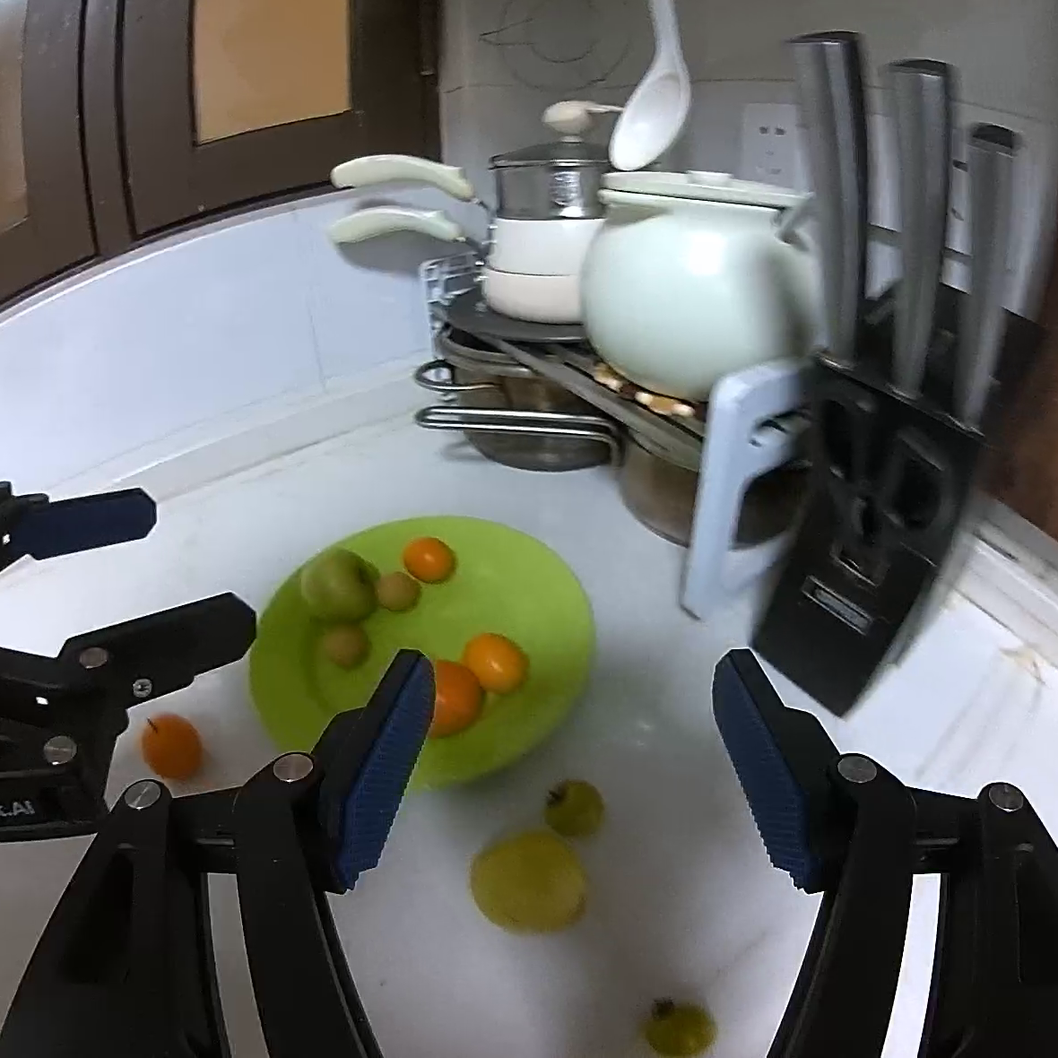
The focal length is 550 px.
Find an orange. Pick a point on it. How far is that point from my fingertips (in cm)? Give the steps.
Where the fingertips would meet: pixel (578, 659), depth ≈ 12.9 cm
Orange: pixel (498, 663), depth ≈ 29.1 cm
Ahead = object depth − fingertip depth = 29.1 − 12.9 = 16.2 cm
Right of the fingertips ≈ -4.2 cm
Down from the fingertips ≈ 4.8 cm
Total distance = √(ahead² + right² + down²) = √(16.2² + (-4.2)² + 4.8²) = 17.4 cm
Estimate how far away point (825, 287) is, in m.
0.19
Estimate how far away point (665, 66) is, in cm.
30.8
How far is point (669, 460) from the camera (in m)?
0.36
